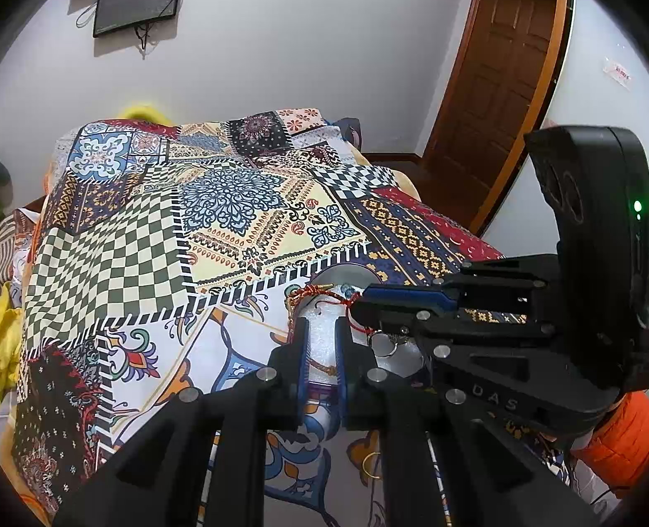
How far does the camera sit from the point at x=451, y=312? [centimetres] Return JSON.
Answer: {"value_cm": 11.4}
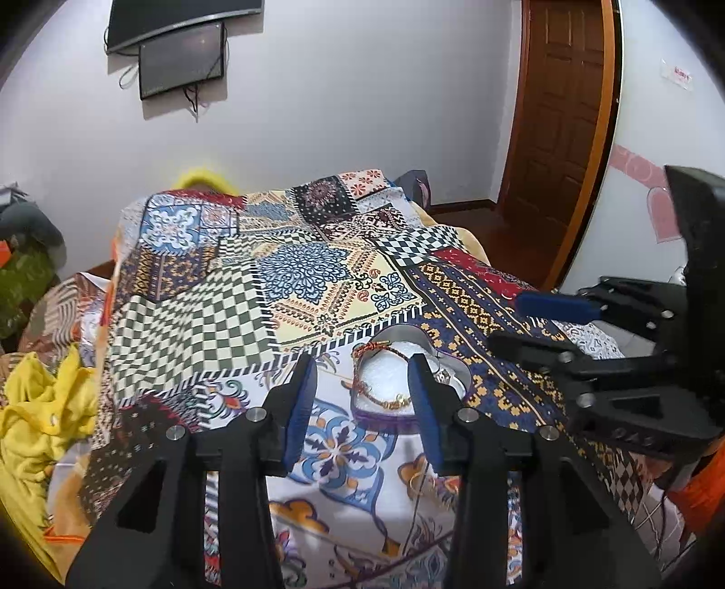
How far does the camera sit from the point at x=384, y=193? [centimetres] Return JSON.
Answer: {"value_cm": 70.3}
